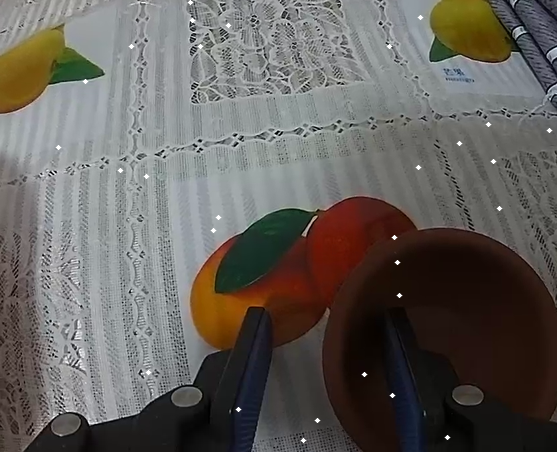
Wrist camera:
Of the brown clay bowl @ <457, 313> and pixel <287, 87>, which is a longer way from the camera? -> pixel <287, 87>
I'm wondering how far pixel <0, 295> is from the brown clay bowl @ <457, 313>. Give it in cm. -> approx. 16.7 cm
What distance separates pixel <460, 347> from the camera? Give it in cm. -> approx. 12.3 cm
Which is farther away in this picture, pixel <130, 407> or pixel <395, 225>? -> pixel <395, 225>
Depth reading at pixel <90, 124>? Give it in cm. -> approx. 15.8 cm
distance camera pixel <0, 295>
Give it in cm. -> approx. 12.9 cm
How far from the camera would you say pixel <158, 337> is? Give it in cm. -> approx. 12.6 cm
